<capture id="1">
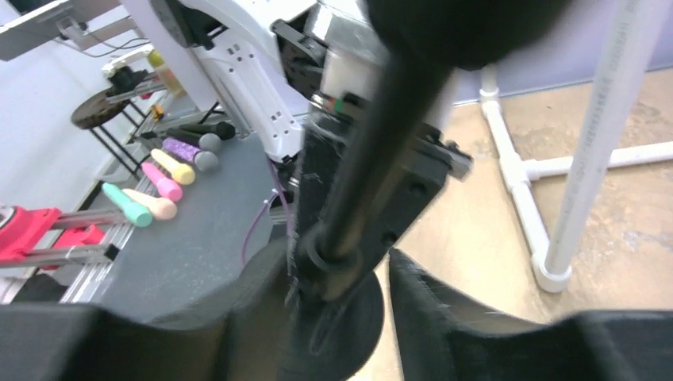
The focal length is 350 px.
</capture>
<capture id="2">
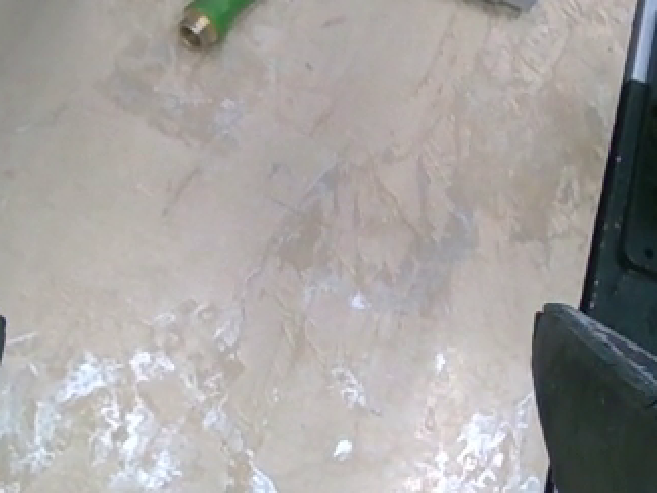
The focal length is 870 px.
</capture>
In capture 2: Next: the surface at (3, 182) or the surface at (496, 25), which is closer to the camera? the surface at (3, 182)
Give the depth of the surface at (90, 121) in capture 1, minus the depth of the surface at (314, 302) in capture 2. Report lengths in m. 1.31 m
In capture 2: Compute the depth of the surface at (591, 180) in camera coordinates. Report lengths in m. ~0.53 m
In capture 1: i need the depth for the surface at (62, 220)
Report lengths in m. ~0.88 m
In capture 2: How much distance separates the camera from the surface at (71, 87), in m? ~0.47 m
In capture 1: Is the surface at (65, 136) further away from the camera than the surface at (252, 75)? yes
